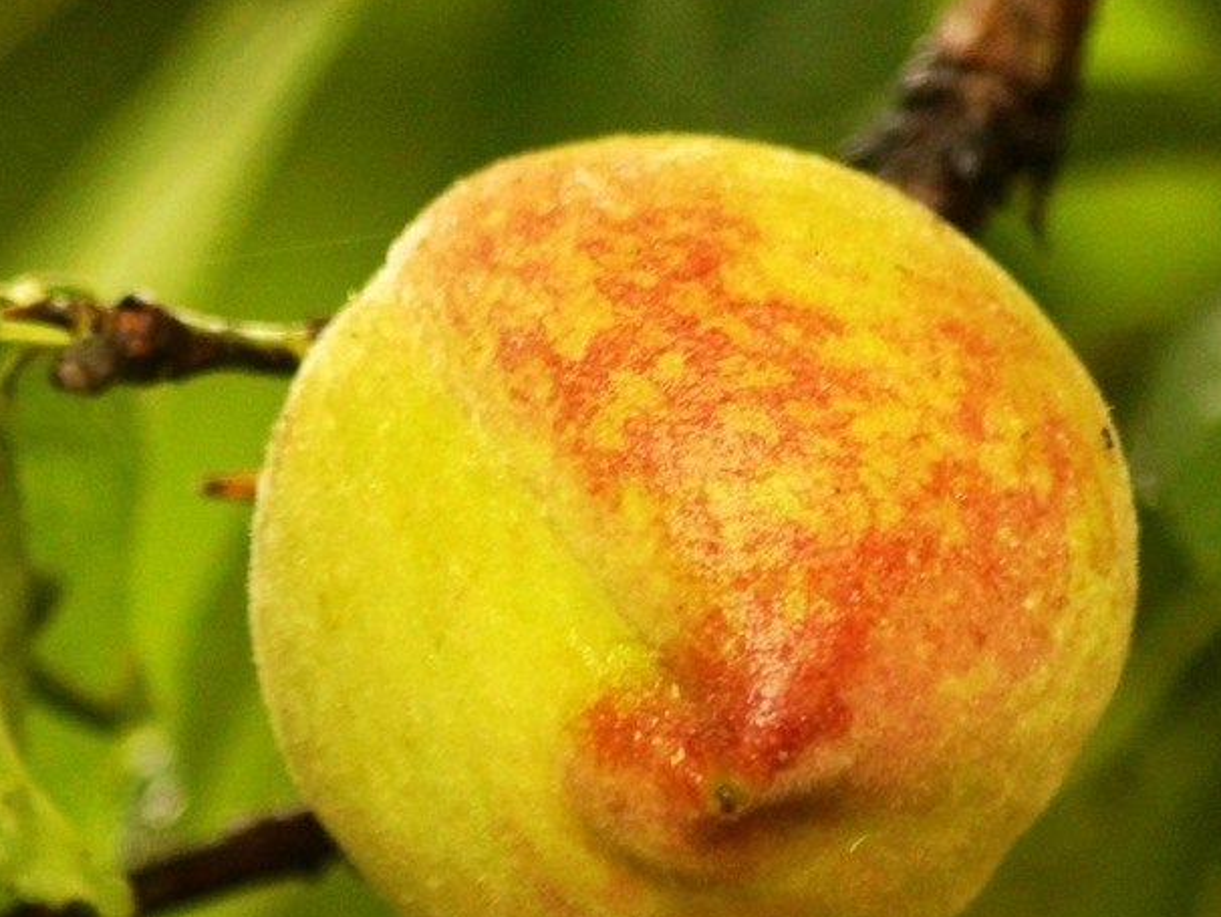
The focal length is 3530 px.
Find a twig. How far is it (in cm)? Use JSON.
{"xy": [162, 343], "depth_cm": 24.7}
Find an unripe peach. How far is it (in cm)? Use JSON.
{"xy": [686, 579], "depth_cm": 21.7}
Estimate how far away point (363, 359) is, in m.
0.24
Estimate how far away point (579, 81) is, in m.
0.34
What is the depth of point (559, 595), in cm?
22.1
